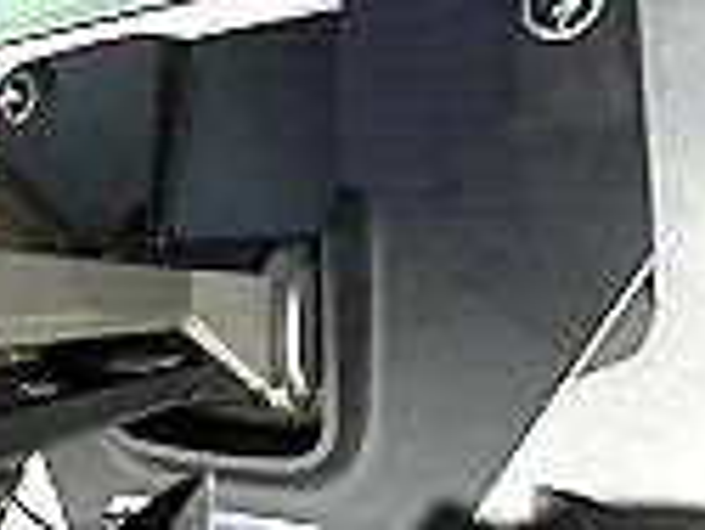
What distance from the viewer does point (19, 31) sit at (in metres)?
0.804

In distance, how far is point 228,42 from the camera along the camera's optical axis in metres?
0.505

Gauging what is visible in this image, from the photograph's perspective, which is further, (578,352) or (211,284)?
(578,352)

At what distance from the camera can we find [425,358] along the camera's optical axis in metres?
0.407

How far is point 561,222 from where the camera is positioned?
15.82 inches

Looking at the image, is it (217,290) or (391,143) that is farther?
(391,143)

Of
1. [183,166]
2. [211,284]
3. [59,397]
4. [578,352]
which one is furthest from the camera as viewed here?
[183,166]

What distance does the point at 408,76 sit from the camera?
427mm

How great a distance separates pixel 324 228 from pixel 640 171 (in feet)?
0.781

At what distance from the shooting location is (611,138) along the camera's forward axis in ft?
1.308

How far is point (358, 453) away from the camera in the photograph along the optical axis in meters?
0.403

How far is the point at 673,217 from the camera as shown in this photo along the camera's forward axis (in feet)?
2.084

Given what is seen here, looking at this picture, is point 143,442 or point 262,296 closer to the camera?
point 262,296

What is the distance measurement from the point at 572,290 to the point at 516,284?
0.039 metres

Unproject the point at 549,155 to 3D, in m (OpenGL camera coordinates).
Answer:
(0.149, 0.084, -0.406)

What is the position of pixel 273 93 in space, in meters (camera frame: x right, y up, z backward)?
(-0.076, 0.164, -0.481)

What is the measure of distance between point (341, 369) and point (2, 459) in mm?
276

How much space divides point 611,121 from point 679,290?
35.0 cm

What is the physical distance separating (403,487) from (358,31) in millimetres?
376

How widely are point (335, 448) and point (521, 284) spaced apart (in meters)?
0.193

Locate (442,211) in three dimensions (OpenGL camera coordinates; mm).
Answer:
(71, 43, -416)

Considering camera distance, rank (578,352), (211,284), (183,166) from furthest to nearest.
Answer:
(183,166) → (578,352) → (211,284)

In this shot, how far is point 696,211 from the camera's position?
2.086ft
